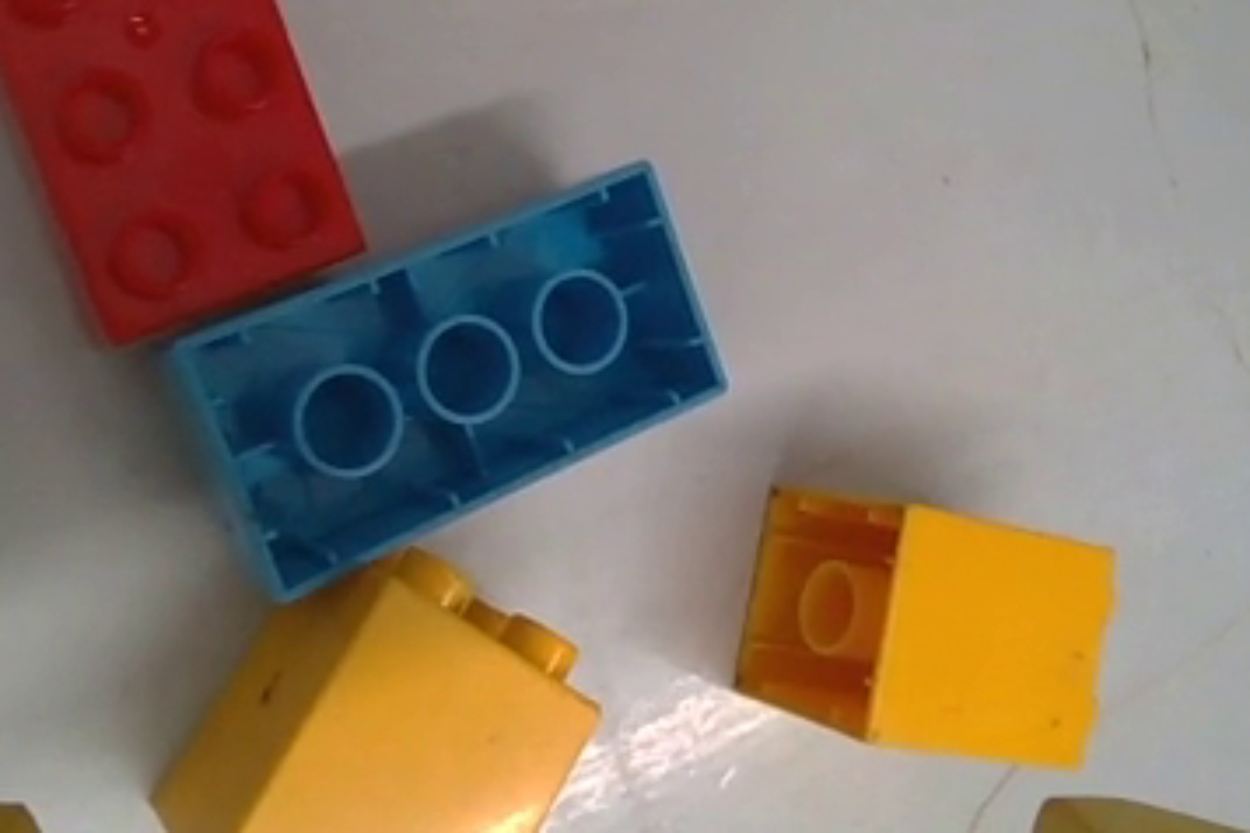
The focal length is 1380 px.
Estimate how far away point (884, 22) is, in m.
0.217
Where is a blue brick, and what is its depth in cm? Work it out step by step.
Position in the image: (397, 397)
Edges: (406, 259), (500, 493)
Size in pixels = sqrt((500 - 406)**2 + (493 - 259)**2) = 252 px
True size ~ 3.0 cm
Depth = focal length * true size / size in pixels = 1380 * 3.0 / 252 = 16.4 cm
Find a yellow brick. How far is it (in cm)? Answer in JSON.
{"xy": [376, 768], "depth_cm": 14.9}
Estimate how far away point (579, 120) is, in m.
0.195
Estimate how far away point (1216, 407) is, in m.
0.246
